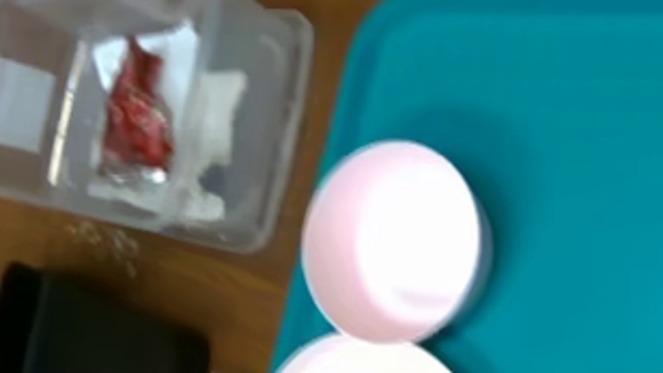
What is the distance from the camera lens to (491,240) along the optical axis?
0.40 meters

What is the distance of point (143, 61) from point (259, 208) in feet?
0.55

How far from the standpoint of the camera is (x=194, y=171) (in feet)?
1.79

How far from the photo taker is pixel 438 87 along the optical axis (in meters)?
0.46

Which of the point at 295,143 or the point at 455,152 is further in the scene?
the point at 295,143

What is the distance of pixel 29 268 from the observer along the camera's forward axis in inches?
26.69

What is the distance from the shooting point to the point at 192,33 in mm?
588

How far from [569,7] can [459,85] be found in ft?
0.26

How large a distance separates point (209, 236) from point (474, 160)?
22.5 centimetres

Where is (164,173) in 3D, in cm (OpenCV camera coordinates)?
(-13.1, -1.0, 54.4)

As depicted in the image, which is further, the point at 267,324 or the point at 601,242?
the point at 267,324

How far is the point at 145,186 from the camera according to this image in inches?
21.51

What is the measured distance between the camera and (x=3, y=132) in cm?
67.7

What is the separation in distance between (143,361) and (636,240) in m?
0.40

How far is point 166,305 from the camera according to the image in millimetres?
581

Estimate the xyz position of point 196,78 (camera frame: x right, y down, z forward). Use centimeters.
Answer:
(-9.1, -7.1, 46.9)

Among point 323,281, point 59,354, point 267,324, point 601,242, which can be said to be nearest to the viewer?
point 601,242

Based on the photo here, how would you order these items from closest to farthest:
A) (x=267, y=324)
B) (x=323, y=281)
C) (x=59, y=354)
1. (x=323, y=281)
2. (x=267, y=324)
3. (x=59, y=354)

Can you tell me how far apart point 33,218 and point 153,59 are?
0.26 meters

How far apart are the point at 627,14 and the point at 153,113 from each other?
0.35 m

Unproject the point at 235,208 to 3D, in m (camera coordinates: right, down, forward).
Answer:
(-0.075, 0.017, 0.539)

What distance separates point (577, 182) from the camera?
399 mm

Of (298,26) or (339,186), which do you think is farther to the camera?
(298,26)
